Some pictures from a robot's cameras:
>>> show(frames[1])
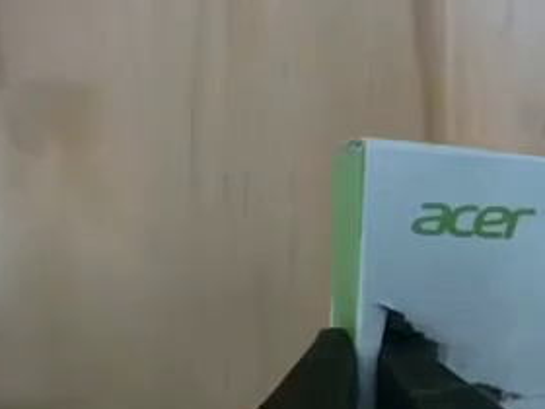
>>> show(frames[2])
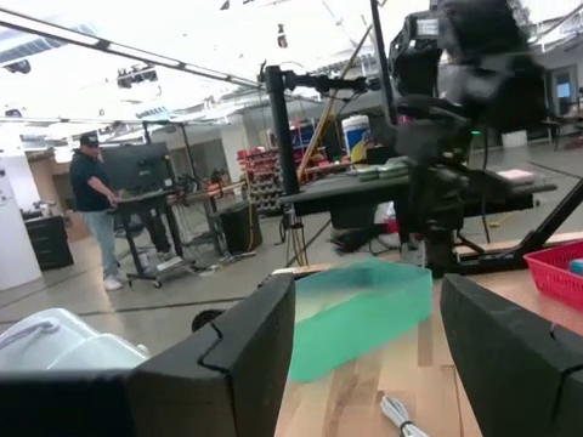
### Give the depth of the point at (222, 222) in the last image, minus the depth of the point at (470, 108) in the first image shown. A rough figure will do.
365 cm

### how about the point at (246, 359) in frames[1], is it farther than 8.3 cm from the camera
yes

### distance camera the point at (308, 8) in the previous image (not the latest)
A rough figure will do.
about 19 cm

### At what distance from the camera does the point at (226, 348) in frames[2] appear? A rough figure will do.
about 7 cm

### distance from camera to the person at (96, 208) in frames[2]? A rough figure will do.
about 366 cm

